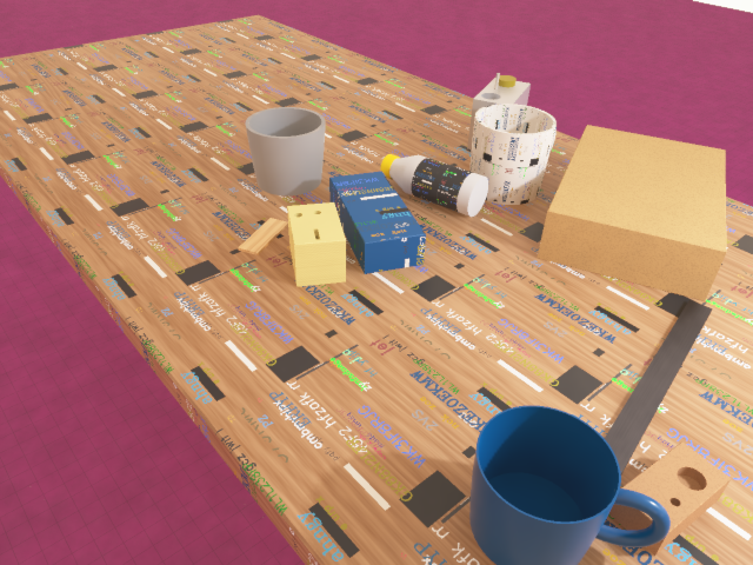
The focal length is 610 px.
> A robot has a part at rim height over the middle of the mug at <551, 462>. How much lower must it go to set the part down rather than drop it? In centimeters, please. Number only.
6.6
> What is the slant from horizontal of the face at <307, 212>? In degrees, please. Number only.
1
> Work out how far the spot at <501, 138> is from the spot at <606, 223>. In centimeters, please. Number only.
16.9
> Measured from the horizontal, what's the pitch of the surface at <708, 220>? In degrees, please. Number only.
0
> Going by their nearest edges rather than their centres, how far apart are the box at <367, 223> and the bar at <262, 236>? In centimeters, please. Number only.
5.7
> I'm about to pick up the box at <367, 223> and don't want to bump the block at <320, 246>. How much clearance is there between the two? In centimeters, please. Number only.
1.4
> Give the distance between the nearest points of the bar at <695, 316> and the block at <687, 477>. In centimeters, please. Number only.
0.5
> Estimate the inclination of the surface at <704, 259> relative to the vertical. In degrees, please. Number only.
0
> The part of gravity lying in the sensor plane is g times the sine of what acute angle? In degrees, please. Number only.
53
